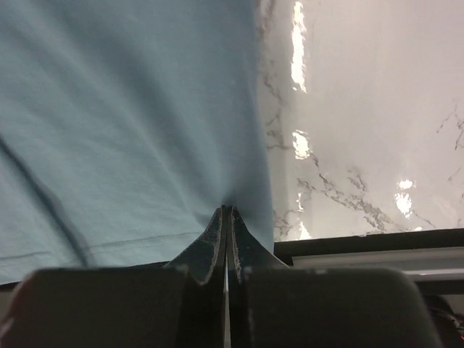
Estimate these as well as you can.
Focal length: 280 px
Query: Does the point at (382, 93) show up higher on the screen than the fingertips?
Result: Yes.
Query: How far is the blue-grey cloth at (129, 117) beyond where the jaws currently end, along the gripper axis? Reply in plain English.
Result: 3.5 cm forward.
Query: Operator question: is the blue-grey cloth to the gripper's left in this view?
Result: yes
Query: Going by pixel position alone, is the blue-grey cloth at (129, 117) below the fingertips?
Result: No.
